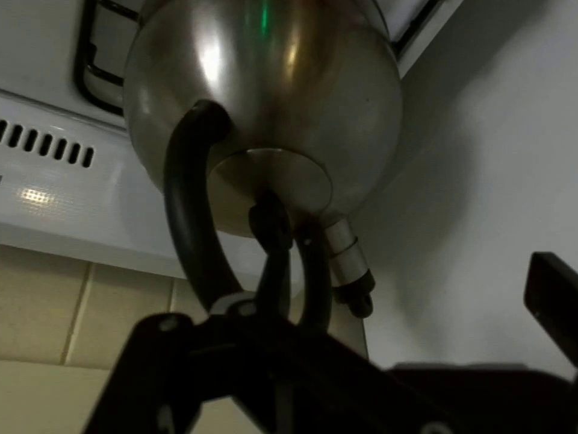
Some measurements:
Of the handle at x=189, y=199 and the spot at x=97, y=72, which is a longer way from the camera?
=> The spot at x=97, y=72.
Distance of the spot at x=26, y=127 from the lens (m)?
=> Somewhere near 0.386 metres.
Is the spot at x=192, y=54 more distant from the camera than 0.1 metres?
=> Yep.
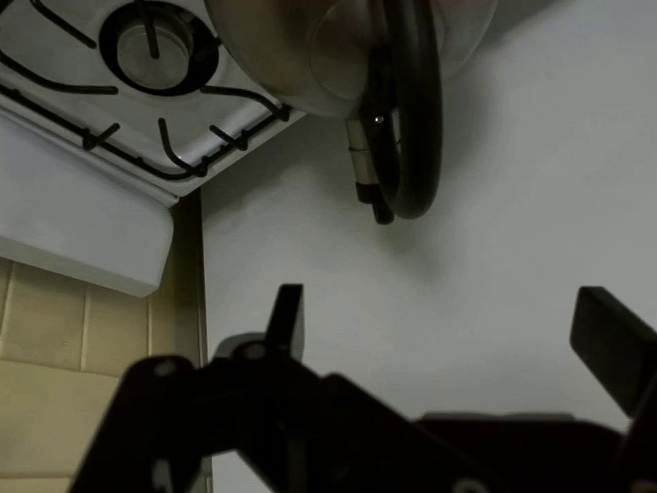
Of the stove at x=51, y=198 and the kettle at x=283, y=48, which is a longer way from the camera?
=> The stove.
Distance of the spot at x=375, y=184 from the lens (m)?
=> Somewhere near 0.346 metres.
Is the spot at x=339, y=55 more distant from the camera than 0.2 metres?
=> Yep.
